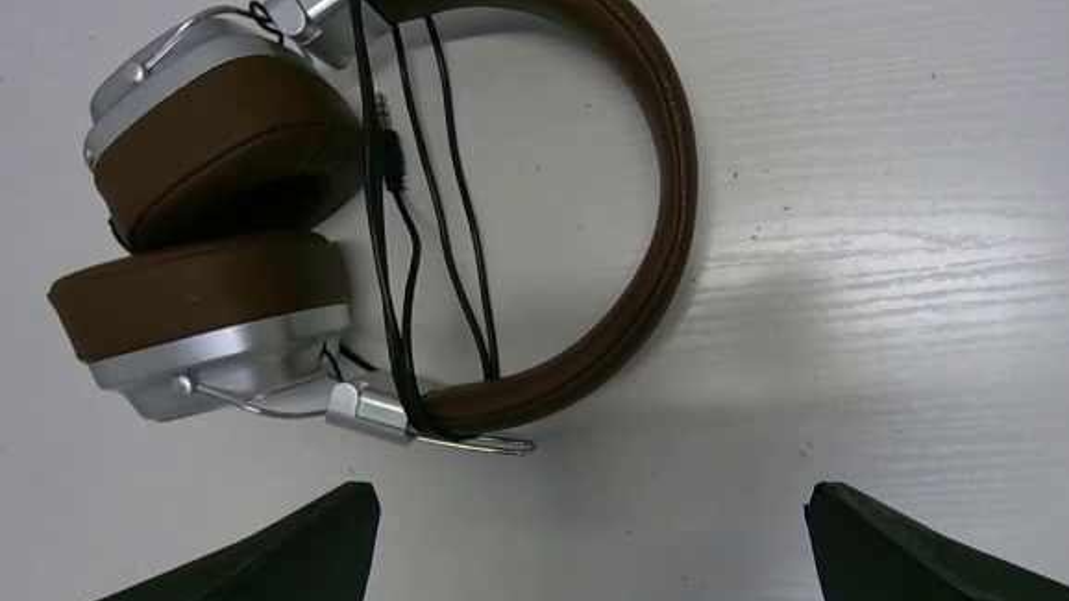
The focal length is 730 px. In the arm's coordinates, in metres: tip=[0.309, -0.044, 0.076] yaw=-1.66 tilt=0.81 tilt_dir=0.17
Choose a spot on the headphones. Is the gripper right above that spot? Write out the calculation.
Headphones: pixel (224, 147)
Where the gripper would land: (665, 435)
Gap right in the image ≈ -0.106 m
Gap up in the image ≈ 0.083 m
Image right, in the arm's axes = (cos(yaw), sin(yaw)) = (cos(-1.66), sin(-1.66)) = (-0.089, -0.996)
Image up, in the arm's axes = (-sin(yaw), cos(yaw)) = (0.996, -0.089)
Move = gap right × image right + gap up × image up = -0.106 × (-0.089, -0.996) + 0.083 × (0.996, -0.089) = (0.092, 0.098) m
Goal = tip + move = (0.309, -0.044) + (0.092, 0.098) = (0.401, 0.054) m
Distance to move = √(0.092² + 0.098²) = 0.134 m
Lined up (within 0.02 m)? 0.134 ≥ 0.02, so no
